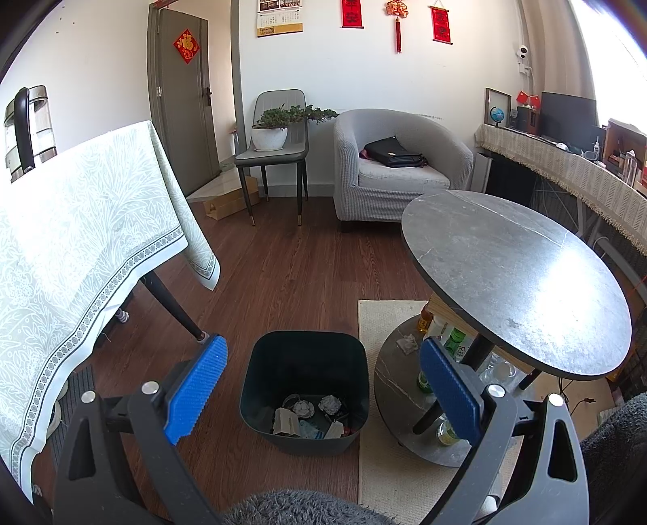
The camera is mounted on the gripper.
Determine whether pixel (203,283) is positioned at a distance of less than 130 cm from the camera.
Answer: Yes.
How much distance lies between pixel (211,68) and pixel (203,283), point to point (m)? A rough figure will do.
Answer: 2.73 m.
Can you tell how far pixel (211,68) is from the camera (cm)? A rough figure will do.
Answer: 187 cm.
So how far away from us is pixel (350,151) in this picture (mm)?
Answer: 1006 mm.
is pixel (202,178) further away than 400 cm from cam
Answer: No.
